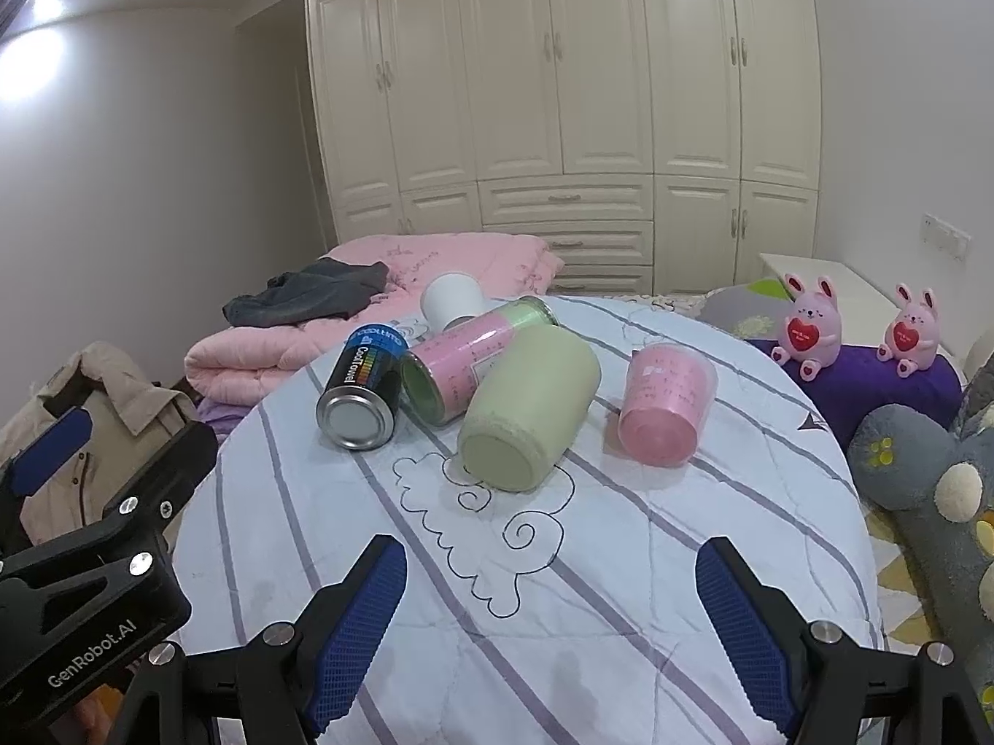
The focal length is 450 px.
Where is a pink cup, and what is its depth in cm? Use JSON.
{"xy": [668, 398], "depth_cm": 27.7}
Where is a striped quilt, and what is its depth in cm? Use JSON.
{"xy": [550, 704], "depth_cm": 17.6}
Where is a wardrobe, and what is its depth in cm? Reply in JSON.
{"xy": [607, 92], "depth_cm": 150.4}
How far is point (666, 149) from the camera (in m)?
1.632
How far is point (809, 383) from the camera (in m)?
0.633
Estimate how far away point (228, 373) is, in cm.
100.1
